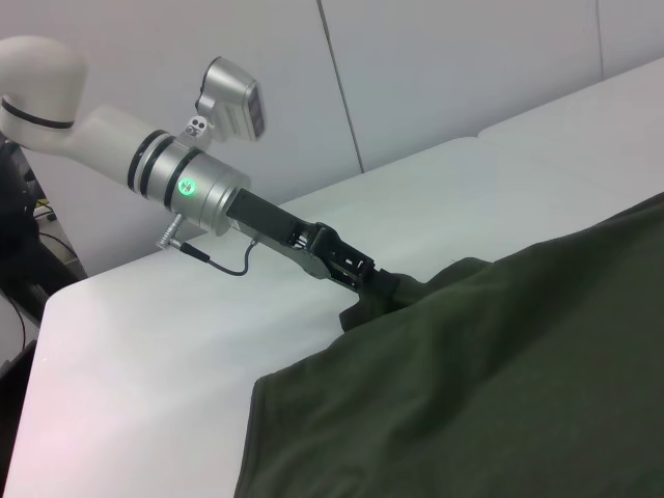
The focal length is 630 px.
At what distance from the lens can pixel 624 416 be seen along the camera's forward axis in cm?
37.2

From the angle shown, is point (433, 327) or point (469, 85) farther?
point (469, 85)

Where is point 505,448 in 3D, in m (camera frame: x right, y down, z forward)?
(0.099, 0.117, 0.374)

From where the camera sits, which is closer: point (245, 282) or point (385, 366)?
point (385, 366)

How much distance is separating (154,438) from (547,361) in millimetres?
296

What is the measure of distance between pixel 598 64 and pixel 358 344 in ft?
2.19

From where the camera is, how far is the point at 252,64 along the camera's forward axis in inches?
30.83

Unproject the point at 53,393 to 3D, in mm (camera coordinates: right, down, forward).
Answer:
(-259, 130, 579)

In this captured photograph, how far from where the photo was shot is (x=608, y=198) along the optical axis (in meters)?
0.61

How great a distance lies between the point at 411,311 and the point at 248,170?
0.42 m

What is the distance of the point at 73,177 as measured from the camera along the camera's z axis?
784mm

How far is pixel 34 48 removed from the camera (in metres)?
0.44

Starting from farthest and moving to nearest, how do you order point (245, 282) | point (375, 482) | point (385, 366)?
1. point (245, 282)
2. point (385, 366)
3. point (375, 482)

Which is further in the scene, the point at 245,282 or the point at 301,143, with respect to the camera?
the point at 301,143

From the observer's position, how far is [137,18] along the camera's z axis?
2.371 feet

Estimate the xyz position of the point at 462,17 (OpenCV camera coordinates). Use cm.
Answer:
(16.4, -30.9, 83.7)

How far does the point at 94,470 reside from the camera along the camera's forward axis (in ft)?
1.54

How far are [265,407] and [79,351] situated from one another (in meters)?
0.27

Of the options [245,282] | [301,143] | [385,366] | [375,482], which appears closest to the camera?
[375,482]

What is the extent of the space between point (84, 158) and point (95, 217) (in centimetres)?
34.9

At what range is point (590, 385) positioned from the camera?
0.40 meters

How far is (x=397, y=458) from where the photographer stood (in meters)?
0.39

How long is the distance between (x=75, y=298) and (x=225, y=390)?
1.095 feet
